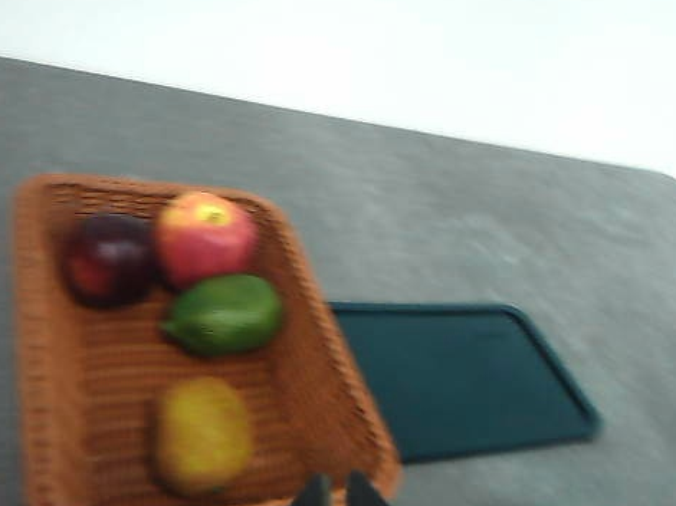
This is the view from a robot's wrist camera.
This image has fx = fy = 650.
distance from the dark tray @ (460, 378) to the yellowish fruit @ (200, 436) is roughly ten inches
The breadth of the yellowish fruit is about two inches.
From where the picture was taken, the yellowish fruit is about fourteen inches away.
